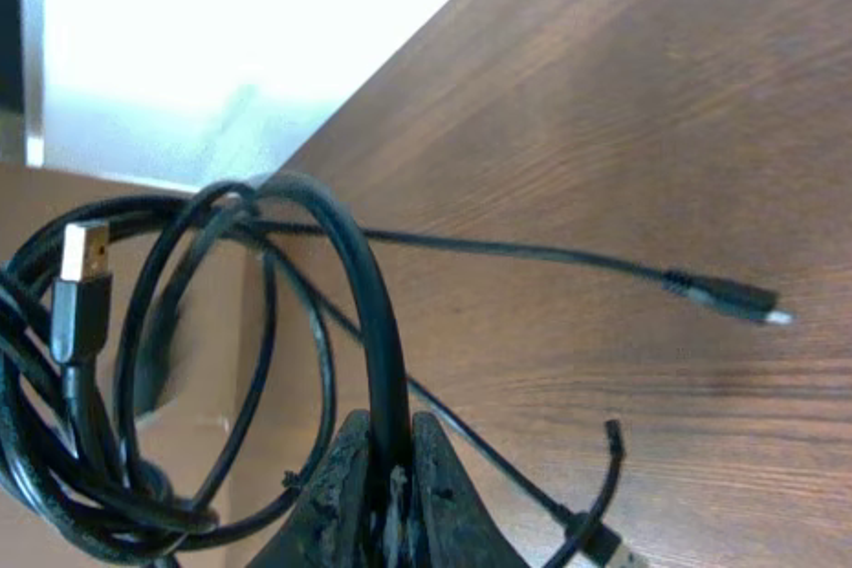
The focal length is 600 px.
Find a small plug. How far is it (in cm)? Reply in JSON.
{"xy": [741, 301], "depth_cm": 30.5}
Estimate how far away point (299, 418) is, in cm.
79.0
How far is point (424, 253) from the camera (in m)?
0.581
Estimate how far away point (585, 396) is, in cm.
38.4
